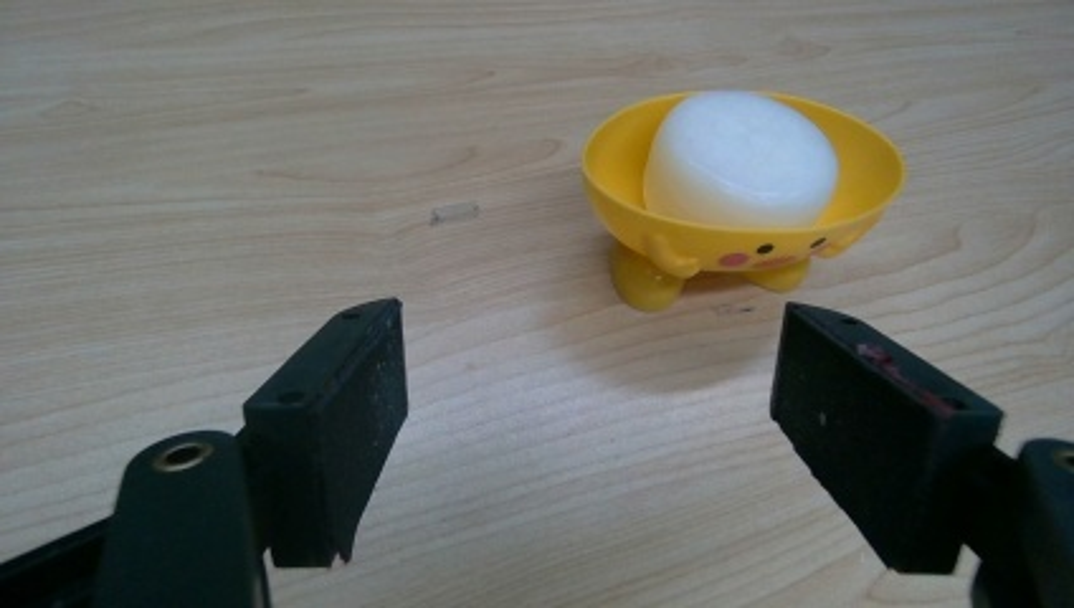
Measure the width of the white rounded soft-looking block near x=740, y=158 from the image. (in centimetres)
6.5 cm
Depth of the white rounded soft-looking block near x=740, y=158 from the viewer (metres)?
0.184 m
